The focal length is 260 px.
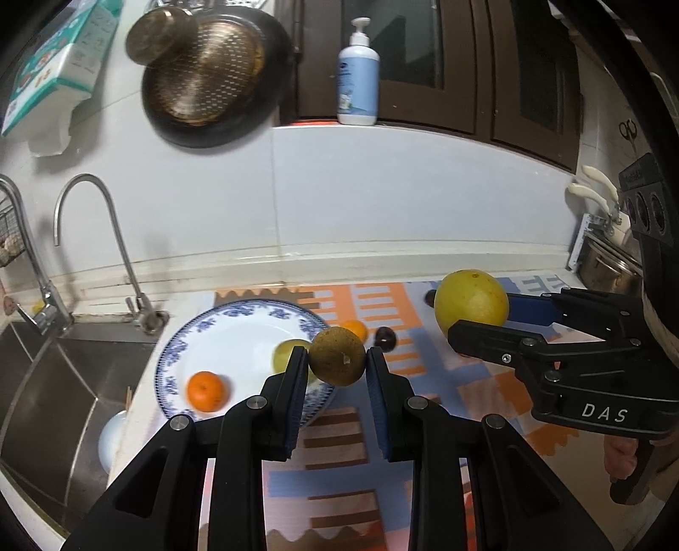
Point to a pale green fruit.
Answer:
(286, 351)

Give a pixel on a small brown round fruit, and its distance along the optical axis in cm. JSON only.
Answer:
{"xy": [336, 355], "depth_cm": 11.3}

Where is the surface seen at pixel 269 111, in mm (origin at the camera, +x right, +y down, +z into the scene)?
(-89, -235, 281)

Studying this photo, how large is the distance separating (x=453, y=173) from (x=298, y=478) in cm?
45.6

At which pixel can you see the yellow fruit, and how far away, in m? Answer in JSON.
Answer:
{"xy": [472, 303], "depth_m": 0.133}

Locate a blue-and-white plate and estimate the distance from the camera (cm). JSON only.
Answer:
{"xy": [237, 322], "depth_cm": 32.9}

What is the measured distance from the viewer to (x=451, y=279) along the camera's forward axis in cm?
15.0

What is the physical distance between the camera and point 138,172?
0.293 m

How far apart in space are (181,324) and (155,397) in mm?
133

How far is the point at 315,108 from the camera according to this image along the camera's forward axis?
348mm

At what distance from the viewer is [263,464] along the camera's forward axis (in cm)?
18.0

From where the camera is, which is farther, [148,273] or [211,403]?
[148,273]

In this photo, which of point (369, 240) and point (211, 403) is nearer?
point (211, 403)

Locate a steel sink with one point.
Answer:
(54, 381)

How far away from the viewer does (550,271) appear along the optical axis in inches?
18.42

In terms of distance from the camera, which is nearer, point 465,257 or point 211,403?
point 211,403

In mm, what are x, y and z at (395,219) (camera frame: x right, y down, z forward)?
(95, -110, 405)

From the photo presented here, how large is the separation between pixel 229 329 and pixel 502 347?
308 mm

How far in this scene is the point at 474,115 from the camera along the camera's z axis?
0.368m

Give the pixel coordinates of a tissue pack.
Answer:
(54, 64)

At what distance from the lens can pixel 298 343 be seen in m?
0.243

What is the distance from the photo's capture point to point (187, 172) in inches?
12.38

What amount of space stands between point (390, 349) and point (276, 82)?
0.365 metres
